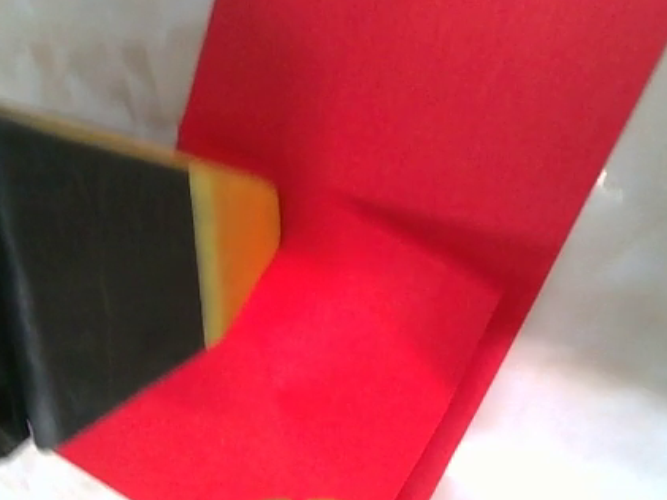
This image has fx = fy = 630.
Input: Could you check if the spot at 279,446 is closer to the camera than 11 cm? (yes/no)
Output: No.
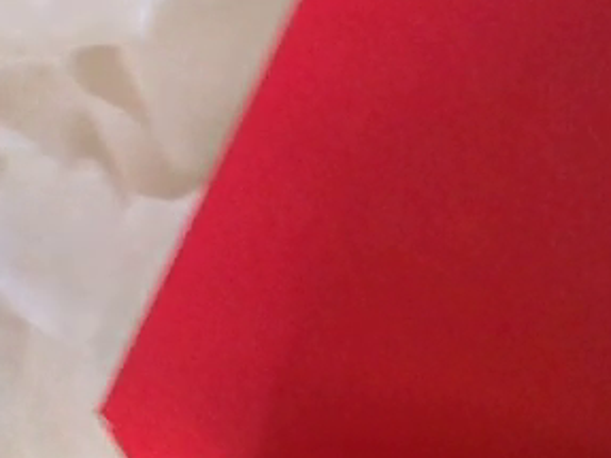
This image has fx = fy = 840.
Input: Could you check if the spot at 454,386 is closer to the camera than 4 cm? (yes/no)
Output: No.
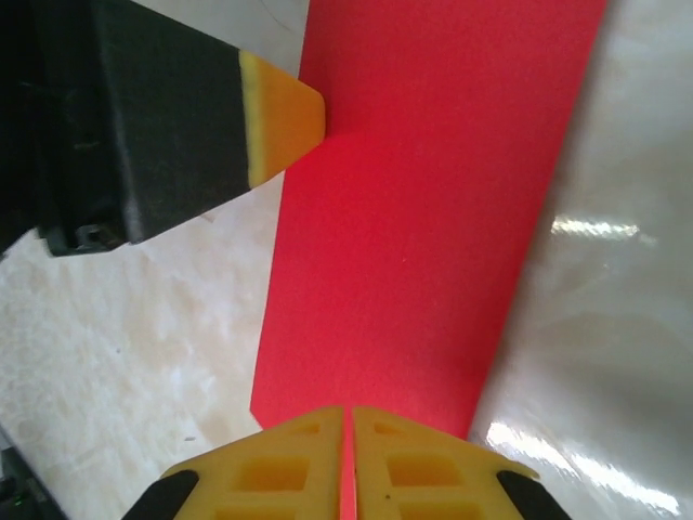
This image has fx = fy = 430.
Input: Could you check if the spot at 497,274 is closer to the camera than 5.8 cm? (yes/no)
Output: No.
